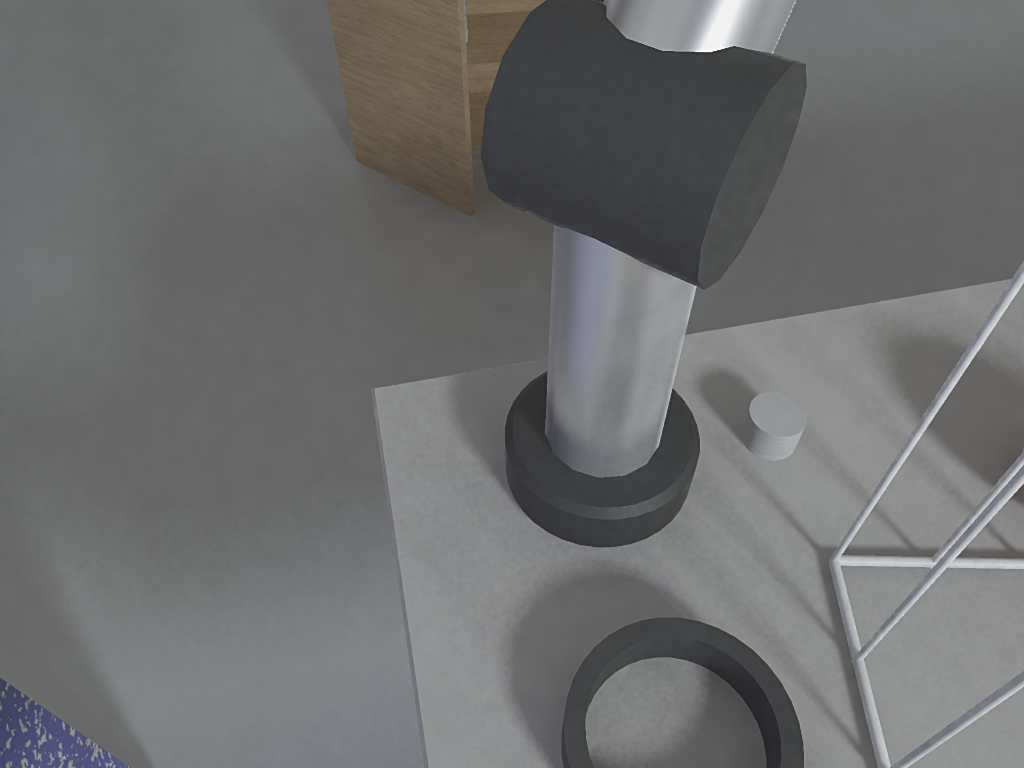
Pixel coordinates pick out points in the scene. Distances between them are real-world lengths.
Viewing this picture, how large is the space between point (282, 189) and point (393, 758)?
1.163 m

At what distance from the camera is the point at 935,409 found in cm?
29.0

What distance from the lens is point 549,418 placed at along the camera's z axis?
1.235ft

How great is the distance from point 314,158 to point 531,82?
162.3cm

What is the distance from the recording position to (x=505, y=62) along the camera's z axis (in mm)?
248

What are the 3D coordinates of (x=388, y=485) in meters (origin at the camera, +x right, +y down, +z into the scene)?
(-0.064, 0.052, 0.416)

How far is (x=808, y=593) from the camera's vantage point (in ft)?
1.239

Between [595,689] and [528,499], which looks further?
[528,499]

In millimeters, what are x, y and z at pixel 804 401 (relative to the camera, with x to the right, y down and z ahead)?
(162, 10, 449)

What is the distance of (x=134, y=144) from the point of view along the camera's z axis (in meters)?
1.794

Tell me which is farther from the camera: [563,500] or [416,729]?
[416,729]

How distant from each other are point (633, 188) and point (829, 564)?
234mm

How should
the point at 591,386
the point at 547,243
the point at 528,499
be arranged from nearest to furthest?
the point at 591,386
the point at 528,499
the point at 547,243

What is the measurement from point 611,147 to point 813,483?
0.250m

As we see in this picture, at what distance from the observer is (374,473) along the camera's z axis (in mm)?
1248

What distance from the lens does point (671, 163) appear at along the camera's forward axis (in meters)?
0.229

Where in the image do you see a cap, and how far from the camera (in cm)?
[773, 425], 41.2 cm

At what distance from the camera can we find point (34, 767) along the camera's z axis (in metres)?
0.675
